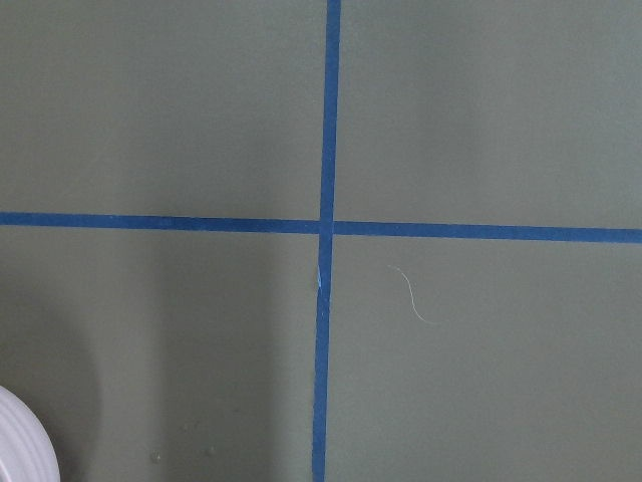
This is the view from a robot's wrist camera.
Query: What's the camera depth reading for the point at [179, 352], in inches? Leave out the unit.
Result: 13.8
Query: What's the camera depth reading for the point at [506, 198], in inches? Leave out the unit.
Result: 13.4
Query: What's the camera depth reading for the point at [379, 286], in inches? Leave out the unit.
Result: 13.6
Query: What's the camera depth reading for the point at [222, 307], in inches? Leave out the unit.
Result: 13.7
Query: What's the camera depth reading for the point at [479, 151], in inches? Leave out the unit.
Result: 13.4
